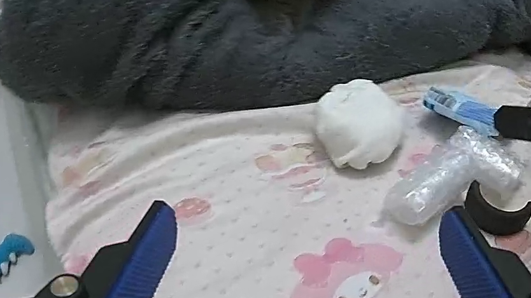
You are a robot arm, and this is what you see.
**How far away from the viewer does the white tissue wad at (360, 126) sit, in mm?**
270 millimetres

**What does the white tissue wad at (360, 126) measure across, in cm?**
6.5 centimetres

